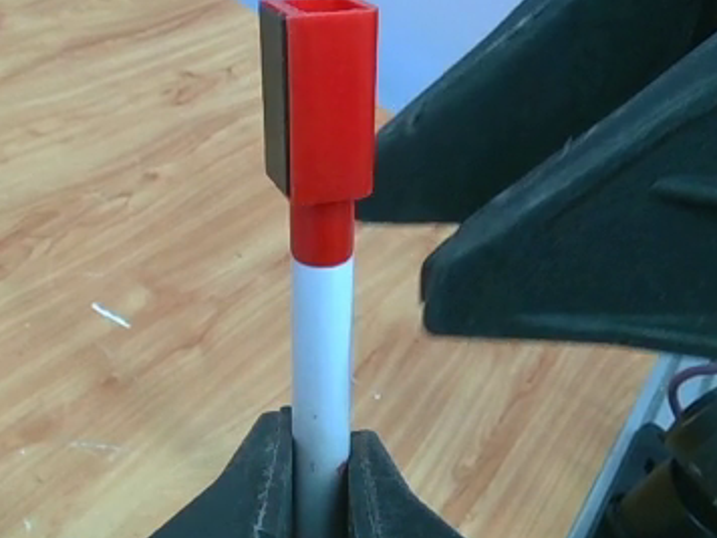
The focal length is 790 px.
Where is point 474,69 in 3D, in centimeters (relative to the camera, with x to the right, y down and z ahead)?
(2.1, -3.6, 14.8)

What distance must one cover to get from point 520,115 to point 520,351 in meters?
0.448

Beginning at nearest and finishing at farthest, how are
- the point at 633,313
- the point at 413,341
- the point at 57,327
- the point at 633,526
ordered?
1. the point at 633,313
2. the point at 57,327
3. the point at 633,526
4. the point at 413,341

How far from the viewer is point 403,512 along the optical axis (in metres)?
0.097

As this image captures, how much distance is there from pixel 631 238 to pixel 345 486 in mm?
58

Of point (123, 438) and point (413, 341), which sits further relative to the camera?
point (413, 341)

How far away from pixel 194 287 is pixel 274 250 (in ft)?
0.248

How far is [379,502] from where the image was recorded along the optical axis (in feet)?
0.329

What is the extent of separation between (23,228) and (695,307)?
44.5cm

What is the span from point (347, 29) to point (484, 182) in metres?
0.070

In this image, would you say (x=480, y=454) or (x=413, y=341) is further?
(x=413, y=341)

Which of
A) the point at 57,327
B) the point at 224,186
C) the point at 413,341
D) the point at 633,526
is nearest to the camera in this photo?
the point at 57,327

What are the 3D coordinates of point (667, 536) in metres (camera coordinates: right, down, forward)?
(0.179, 0.155, 0.448)

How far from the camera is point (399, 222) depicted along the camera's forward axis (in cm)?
15.3

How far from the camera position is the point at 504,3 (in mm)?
715

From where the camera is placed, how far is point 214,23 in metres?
0.737

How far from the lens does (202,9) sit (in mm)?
747

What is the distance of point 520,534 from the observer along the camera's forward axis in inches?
18.30

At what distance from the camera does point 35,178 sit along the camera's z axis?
514mm

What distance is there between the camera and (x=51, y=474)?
1.237ft

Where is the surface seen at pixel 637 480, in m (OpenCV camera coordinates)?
(0.189, 0.143, 0.528)

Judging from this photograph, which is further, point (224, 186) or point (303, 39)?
point (224, 186)

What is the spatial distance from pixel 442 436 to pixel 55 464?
0.771 ft
